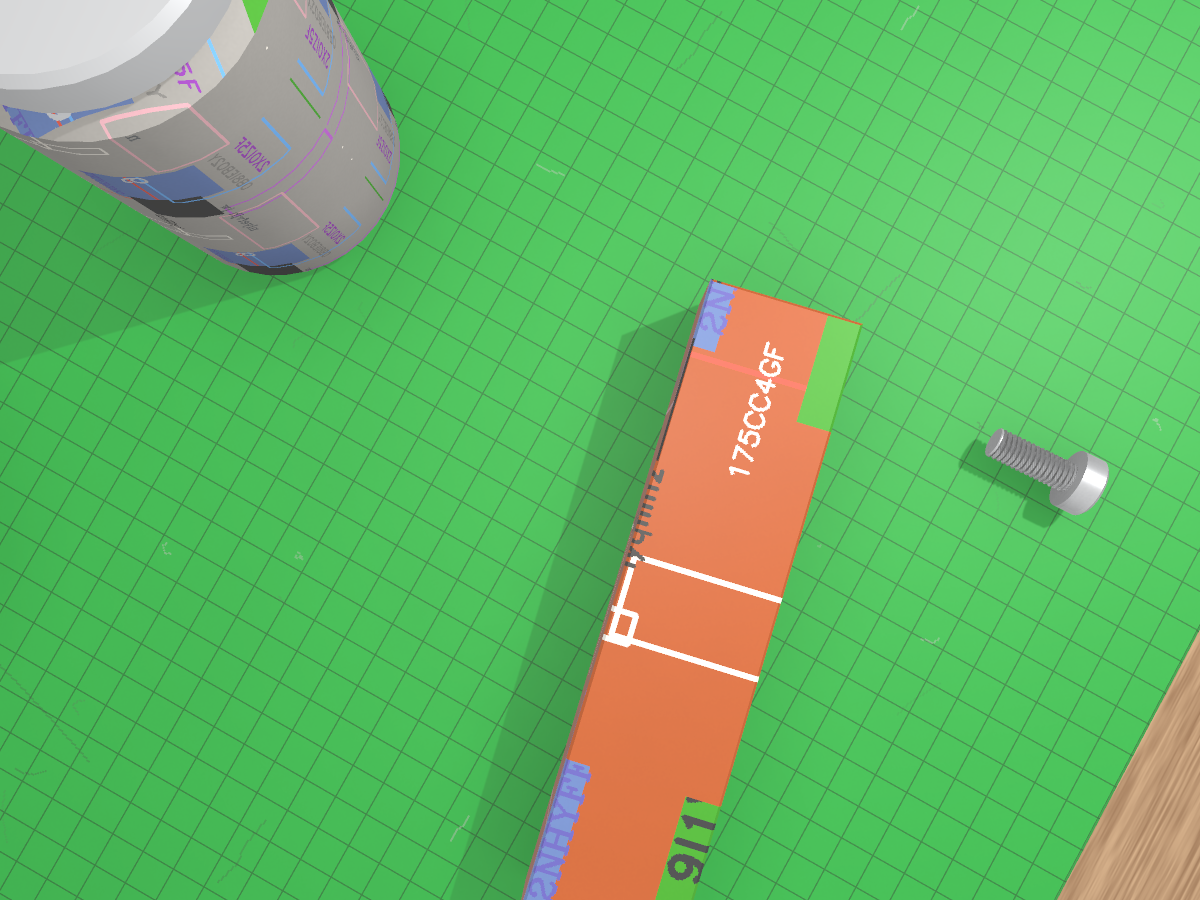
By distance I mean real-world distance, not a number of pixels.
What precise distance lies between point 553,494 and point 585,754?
0.083 meters

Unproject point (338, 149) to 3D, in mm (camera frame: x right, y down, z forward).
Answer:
(-69, -80, 262)

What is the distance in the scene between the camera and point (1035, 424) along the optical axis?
31.8 centimetres

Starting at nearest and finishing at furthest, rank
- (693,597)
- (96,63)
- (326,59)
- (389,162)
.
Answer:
(96,63) < (326,59) < (693,597) < (389,162)

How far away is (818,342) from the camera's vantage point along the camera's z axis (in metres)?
0.282

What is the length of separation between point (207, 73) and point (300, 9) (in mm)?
32

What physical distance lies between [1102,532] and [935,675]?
0.070 meters

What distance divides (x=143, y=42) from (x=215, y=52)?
0.018 m

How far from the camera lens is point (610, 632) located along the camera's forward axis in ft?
0.913

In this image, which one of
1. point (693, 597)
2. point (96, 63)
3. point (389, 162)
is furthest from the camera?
point (389, 162)

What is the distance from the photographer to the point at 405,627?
0.317 meters

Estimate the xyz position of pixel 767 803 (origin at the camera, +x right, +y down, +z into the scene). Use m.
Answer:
(0.053, 0.112, 0.313)

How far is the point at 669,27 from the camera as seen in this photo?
0.326 metres

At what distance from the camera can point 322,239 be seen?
29.6 centimetres

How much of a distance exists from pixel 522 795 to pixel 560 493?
97mm

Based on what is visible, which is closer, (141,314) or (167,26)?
(167,26)

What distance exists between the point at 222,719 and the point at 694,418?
17.9 centimetres

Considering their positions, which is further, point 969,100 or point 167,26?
point 969,100

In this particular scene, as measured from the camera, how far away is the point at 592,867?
0.275m

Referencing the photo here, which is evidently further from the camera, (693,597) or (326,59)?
(693,597)

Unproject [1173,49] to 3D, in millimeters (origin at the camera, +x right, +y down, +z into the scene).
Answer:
(188, -131, 323)

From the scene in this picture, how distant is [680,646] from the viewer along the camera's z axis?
278mm

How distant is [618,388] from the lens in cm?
32.0
